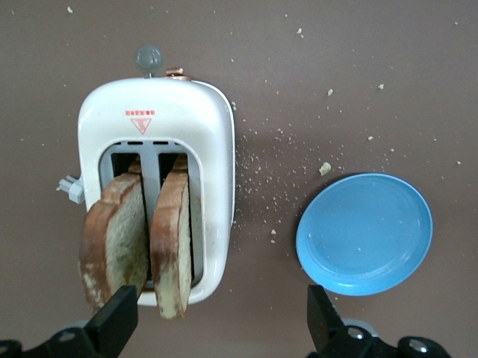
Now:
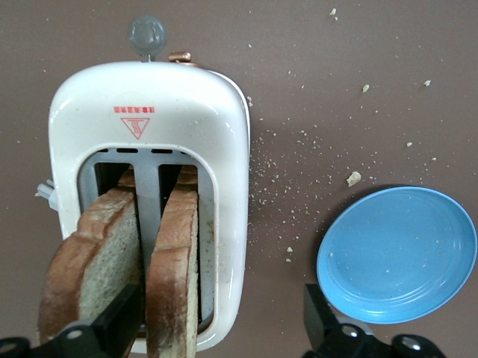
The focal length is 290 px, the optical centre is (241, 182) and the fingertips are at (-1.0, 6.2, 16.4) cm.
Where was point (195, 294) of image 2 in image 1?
[188, 253]
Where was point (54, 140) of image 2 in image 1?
[82, 137]
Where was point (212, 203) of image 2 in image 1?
[199, 181]
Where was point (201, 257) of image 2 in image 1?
[192, 224]
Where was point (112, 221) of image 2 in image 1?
[125, 193]
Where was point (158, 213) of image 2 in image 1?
[159, 189]
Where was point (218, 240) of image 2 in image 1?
[204, 209]
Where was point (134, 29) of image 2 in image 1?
[138, 55]
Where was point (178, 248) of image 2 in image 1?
[172, 207]
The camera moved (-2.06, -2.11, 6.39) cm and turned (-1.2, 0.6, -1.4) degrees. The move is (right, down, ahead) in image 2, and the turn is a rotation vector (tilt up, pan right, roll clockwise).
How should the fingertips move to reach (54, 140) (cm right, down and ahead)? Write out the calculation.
Match in image 1: (82, 137)
Lens distortion: small
Corrected for the turn = (82, 137) rotated by (1.2, -0.6, 1.4) degrees = (79, 127)
Disparity in x = 79 - 54 = 25 px
Pixels from centre = 79 - 241 = -162 px
Depth = (focal length · move right - pixels from centre · move ahead) / disparity = (290 · (-2.06) - (-162) · 6.39) / 25 = (-597.4 - (-1035.18)) / 25 = 437.78 / 25 = 17.5 cm
Right of the camera = (x - centre x) · depth / focal length = (54 - 241) · 17.5 / 290 = -11.3 cm
Down from the camera = (y - centre y) · depth / focal length = (140 - 182) · 17.5 / 290 = -2.5 cm
From the fingertips = (right, down, depth) - fingertips = (-11.3, -2.5, 17.5) - (-1.0, 6.2, 16.4) = (-10.3, -8.7, 1.1) cm
Between the fingers? no
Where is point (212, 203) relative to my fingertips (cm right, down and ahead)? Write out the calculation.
Match in image 1: (199, 181)
Lens distortion: small
Corrected for the turn = (199, 181) rotated by (1.2, -0.6, 1.4) degrees = (196, 174)
Disparity in y = 174 - 203 = -29 px
Pixels from centre = 174 - 182 = -8 px
Depth = (focal length · move down - pixels from centre · move ahead) / disparity = (290 · (-2.11) - (-8) · 6.39) / (-29) = (-611.9 - (-51.12)) / (-29) = -560.78 / (-29) = 19.3 cm
Right of the camera = (x - centre x) · depth / focal length = (212 - 241) · 19.3 / 290 = -1.9 cm
Down from the camera = (y - centre y) · depth / focal length = (203 - 182) · 19.3 / 290 = 1.4 cm
From the fingertips = (right, down, depth) - fingertips = (-1.9, 1.4, 19.3) - (-1.0, 6.2, 16.4) = (-0.9, -4.8, 2.9) cm
Between the fingers? no
